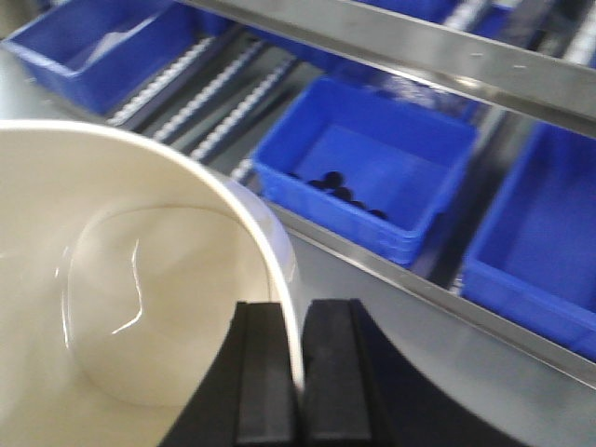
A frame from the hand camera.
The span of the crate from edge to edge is 16.9 in.
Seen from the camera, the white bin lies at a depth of 8.1 in.
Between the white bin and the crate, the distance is 40.0 in.
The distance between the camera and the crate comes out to 46.7 in.
